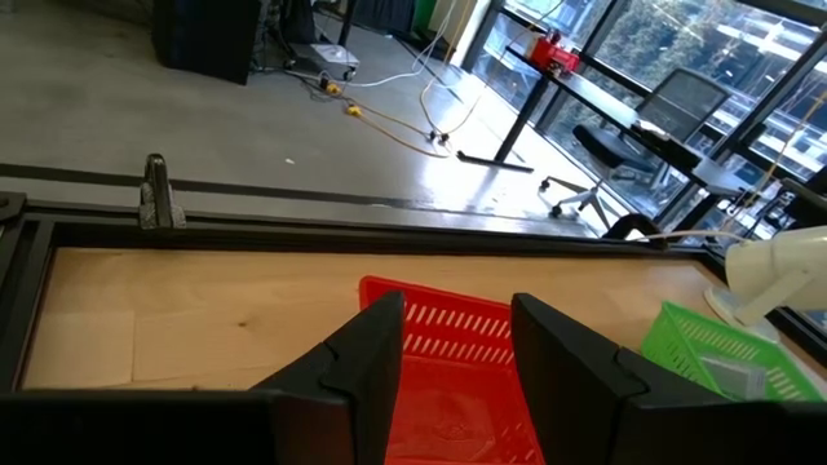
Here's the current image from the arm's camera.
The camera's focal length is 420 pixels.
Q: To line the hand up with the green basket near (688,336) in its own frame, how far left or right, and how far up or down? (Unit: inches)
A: Move 10in right and 7in down.
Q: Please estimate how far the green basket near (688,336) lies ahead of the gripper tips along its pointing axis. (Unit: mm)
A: About 259mm along the axis.
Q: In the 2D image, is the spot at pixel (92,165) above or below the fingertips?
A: In the 2D image, the spot at pixel (92,165) is above the fingertips.
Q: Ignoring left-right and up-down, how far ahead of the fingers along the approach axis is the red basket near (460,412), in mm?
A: 124mm forward.
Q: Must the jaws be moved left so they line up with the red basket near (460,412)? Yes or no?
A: No
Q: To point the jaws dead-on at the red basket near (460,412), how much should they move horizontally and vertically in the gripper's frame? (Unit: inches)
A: It's 1in right and 6in down in the gripper's frame.
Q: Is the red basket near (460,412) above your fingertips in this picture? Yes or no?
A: No.
